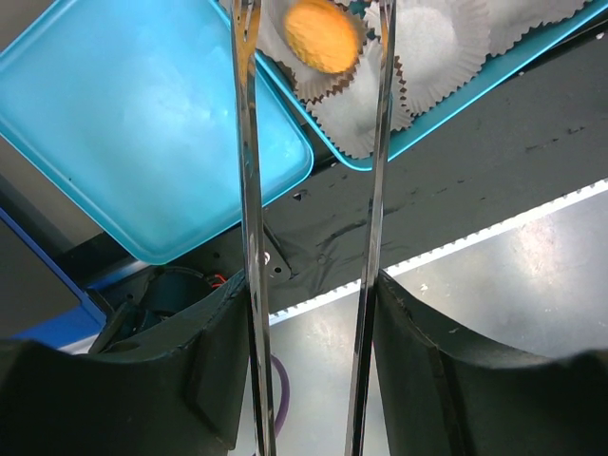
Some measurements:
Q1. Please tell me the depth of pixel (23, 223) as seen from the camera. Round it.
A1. 13 inches

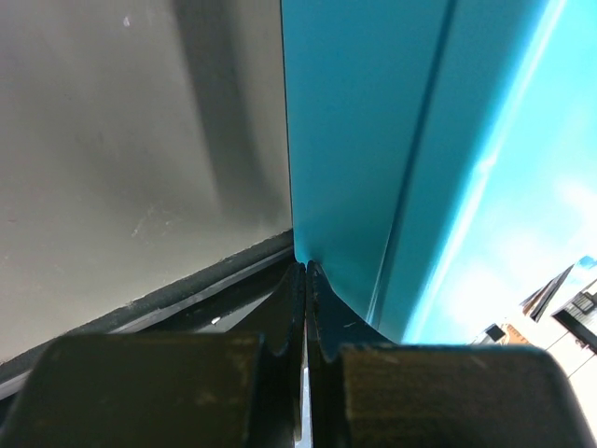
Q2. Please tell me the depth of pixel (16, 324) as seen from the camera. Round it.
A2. 4 inches

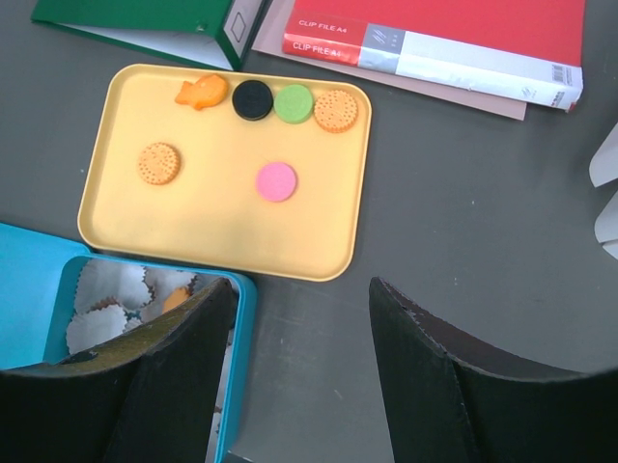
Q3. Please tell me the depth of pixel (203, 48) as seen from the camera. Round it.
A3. 18 inches

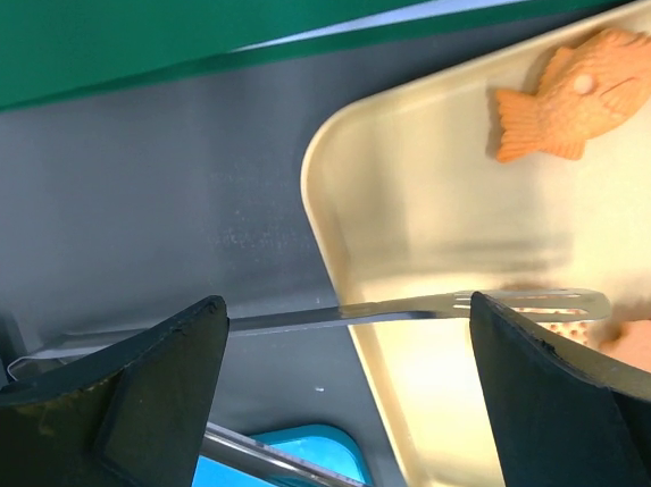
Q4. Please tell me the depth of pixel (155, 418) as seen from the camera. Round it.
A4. 4 inches

